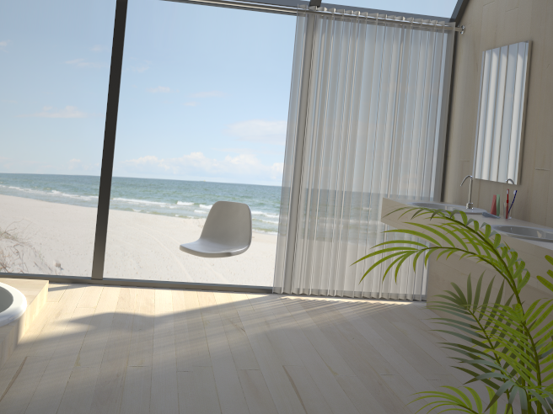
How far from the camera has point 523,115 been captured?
4.40m

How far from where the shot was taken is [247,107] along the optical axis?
610 inches

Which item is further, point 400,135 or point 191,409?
point 400,135

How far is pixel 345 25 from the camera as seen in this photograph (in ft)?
17.4

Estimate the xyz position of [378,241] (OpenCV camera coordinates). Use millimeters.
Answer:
(746, 247, 5514)

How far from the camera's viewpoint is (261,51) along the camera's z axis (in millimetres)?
15391

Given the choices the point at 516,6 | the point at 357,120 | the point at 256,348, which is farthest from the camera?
the point at 357,120

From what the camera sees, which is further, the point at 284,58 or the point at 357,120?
the point at 284,58

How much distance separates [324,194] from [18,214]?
10.9 m

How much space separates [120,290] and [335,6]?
2.55m

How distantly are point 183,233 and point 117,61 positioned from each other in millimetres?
10632

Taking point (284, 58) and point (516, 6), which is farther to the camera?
point (284, 58)

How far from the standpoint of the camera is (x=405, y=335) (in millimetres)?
4642

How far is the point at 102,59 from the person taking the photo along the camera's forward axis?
15.0 metres

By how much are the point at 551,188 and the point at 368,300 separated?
187 centimetres

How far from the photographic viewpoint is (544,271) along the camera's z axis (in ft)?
10.2

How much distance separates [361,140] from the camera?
540 centimetres

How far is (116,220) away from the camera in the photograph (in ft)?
50.6

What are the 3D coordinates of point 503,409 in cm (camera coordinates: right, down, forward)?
(102, 91, 345)

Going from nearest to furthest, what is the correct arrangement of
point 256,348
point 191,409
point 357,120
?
point 191,409 < point 256,348 < point 357,120

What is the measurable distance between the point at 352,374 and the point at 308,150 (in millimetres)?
1991

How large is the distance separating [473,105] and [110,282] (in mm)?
2832

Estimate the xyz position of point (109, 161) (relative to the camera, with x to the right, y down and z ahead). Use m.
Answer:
(-1.17, -0.32, 5.25)
